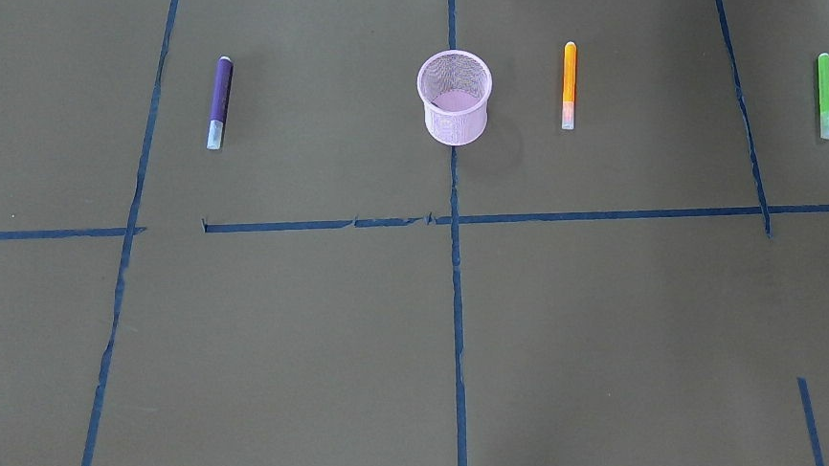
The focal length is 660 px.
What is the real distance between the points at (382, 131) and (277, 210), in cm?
16.7
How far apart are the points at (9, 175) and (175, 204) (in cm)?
21.9
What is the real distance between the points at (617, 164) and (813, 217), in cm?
25.9
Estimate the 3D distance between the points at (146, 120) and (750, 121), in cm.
81.3
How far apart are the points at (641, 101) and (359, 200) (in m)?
0.404
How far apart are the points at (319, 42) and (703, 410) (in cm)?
68.1
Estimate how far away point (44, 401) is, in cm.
72.7
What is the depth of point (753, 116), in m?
0.917
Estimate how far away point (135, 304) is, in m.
0.777
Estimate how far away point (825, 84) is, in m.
0.928
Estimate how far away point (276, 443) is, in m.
0.724
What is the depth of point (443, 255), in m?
0.815
